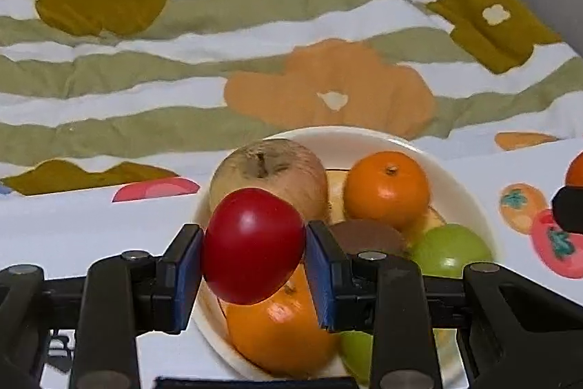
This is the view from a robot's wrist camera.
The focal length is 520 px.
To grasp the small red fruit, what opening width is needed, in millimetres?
29 millimeters
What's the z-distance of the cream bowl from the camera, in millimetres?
332 millimeters
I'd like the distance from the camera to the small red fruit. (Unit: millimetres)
138 millimeters
